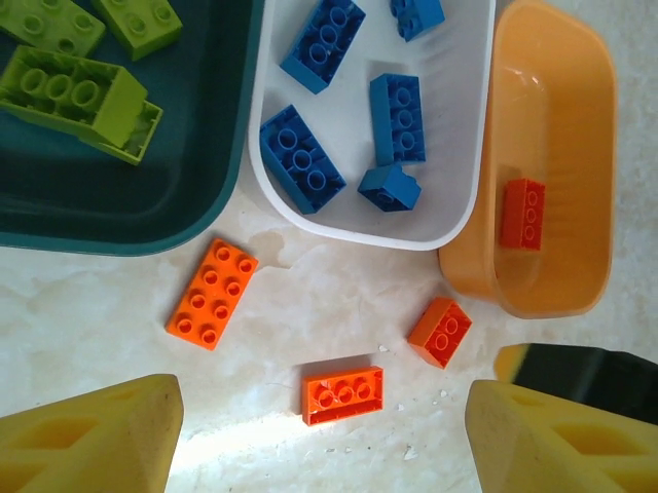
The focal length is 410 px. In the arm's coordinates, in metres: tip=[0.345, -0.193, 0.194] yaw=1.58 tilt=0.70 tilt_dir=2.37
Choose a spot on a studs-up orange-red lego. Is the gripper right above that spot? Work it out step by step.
Studs-up orange-red lego: at (213, 293)
Spot straight below the gripper: (180, 312)
Gap right in the picture: about 0.019 m
Gap up in the picture: about 0.011 m
Picture right, in the arm's axes = (cos(yaw), sin(yaw)) = (cos(1.58), sin(1.58)) = (-0.009, 1.000)
Picture up, in the arm's axes = (-sin(yaw), cos(yaw)) = (-1.000, -0.009)
Move = gap right * picture right + gap up * picture up = 0.019 * (-0.009, 1.000) + 0.011 * (-1.000, -0.009) = (-0.011, 0.019) m
Goal = tip + move = (0.345, -0.193) + (-0.011, 0.019) = (0.334, -0.174) m
Distance to move = sqrt((-0.011)^2 + 0.019^2) = 0.022 m
Lined up (within 0.02 m)? 0.022 >= 0.02, so no
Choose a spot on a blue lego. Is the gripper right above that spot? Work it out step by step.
Blue lego: at (319, 50)
Spot straight below the gripper: (180, 312)
Gap right in the picture: about 0.083 m
Gap up in the picture: about 0.169 m
Picture right, in the arm's axes = (cos(yaw), sin(yaw)) = (cos(1.58), sin(1.58)) = (-0.009, 1.000)
Picture up, in the arm's axes = (-sin(yaw), cos(yaw)) = (-1.000, -0.009)
Move = gap right * picture right + gap up * picture up = 0.083 * (-0.009, 1.000) + 0.169 * (-1.000, -0.009) = (-0.170, 0.081) m
Goal = tip + move = (0.345, -0.193) + (-0.170, 0.081) = (0.175, -0.112) m
Distance to move = sqrt((-0.170)^2 + 0.081^2) = 0.188 m
Lined up (within 0.02 m)? 0.188 >= 0.02, so no
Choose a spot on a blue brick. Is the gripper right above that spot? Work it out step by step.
Blue brick: at (396, 110)
Spot straight below the gripper: (180, 312)
Gap right in the picture: about 0.146 m
Gap up in the picture: about 0.141 m
Picture right, in the arm's axes = (cos(yaw), sin(yaw)) = (cos(1.58), sin(1.58)) = (-0.009, 1.000)
Picture up, in the arm's axes = (-sin(yaw), cos(yaw)) = (-1.000, -0.009)
Move = gap right * picture right + gap up * picture up = 0.146 * (-0.009, 1.000) + 0.141 * (-1.000, -0.009) = (-0.142, 0.145) m
Goal = tip + move = (0.345, -0.193) + (-0.142, 0.145) = (0.203, -0.048) m
Distance to move = sqrt((-0.142)^2 + 0.145^2) = 0.203 m
Lined up (within 0.02 m)? 0.203 >= 0.02, so no
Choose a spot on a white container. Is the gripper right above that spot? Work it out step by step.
White container: at (450, 57)
Spot straight below the gripper: (180, 312)
Gap right in the picture: about 0.187 m
Gap up in the picture: about 0.184 m
Picture right, in the arm's axes = (cos(yaw), sin(yaw)) = (cos(1.58), sin(1.58)) = (-0.009, 1.000)
Picture up, in the arm's axes = (-sin(yaw), cos(yaw)) = (-1.000, -0.009)
Move = gap right * picture right + gap up * picture up = 0.187 * (-0.009, 1.000) + 0.184 * (-1.000, -0.009) = (-0.186, 0.185) m
Goal = tip + move = (0.345, -0.193) + (-0.186, 0.185) = (0.159, -0.008) m
Distance to move = sqrt((-0.186)^2 + 0.185^2) = 0.262 m
Lined up (within 0.02 m)? 0.262 >= 0.02, so no
